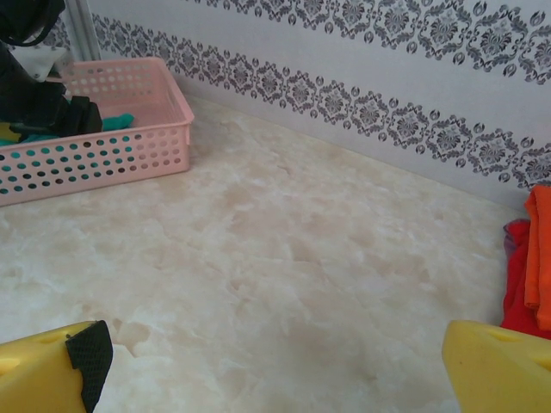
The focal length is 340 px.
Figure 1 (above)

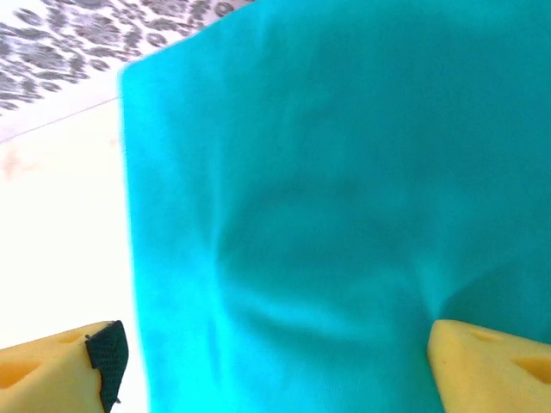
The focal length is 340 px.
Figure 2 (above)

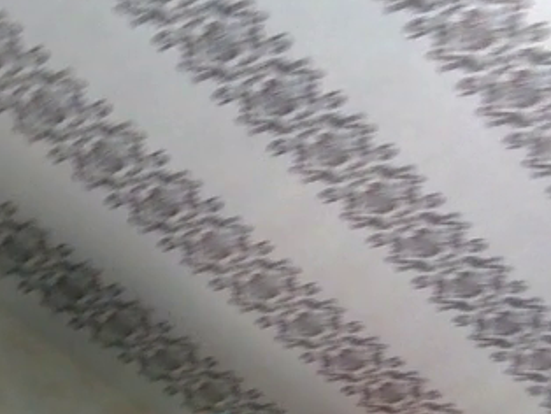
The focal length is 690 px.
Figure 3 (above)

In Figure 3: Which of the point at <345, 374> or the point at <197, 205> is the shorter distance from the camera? The point at <197, 205>
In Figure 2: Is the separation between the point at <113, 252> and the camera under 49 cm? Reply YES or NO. YES
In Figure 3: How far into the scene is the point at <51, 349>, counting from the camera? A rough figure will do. About 66 cm
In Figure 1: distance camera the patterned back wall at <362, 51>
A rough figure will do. About 47 cm
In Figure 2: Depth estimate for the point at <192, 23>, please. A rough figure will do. About 24 cm
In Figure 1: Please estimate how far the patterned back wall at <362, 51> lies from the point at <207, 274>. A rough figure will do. About 37 cm
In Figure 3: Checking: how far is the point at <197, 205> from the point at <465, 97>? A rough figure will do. About 23 cm
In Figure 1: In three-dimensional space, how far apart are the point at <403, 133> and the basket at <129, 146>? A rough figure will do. About 39 cm
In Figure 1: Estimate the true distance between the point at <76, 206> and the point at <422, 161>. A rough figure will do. About 49 cm
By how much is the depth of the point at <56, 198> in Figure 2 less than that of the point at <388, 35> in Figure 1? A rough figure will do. 11 cm
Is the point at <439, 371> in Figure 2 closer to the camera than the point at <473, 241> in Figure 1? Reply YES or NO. YES
